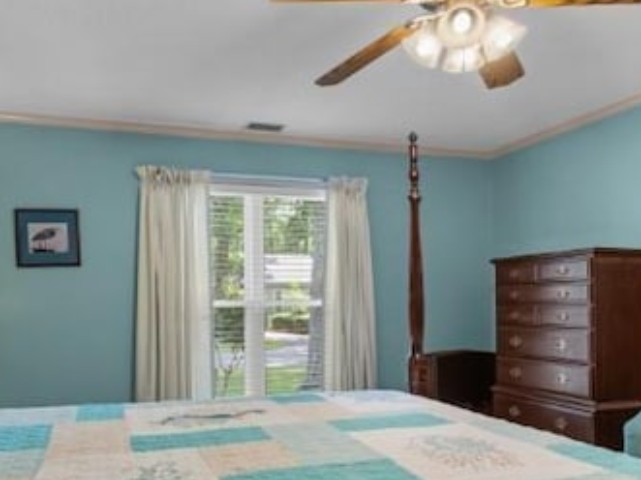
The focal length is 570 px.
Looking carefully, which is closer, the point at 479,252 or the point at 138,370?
the point at 138,370

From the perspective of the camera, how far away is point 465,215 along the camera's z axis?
5.07 meters

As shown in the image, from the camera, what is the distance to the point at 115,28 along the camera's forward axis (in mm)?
2614

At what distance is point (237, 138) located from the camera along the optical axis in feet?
14.0

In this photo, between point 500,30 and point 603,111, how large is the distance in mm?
2434

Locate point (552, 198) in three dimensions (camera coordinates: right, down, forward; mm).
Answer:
(1708, -286, 4532)

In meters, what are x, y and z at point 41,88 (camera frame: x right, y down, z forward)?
(-1.62, -0.87, 3.25)

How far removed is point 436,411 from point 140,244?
2521mm

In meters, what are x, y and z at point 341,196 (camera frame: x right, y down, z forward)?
(0.14, -0.32, 4.51)

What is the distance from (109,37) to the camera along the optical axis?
106 inches

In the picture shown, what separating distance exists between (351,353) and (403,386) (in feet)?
2.03

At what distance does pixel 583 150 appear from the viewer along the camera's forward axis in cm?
429

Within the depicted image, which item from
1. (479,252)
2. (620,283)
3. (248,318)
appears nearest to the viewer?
(620,283)

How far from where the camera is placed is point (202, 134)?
164 inches

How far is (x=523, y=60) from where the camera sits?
3238mm

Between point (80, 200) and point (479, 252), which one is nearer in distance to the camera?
point (80, 200)

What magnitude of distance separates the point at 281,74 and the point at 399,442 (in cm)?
222

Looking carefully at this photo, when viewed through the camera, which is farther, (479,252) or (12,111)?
(479,252)

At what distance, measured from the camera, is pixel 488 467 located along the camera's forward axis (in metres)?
1.37

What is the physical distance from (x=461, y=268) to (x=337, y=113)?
6.13 ft

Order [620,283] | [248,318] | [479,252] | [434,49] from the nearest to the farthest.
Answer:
[434,49]
[620,283]
[248,318]
[479,252]

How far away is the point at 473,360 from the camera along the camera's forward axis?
4.73m

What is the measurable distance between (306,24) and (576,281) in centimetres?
213
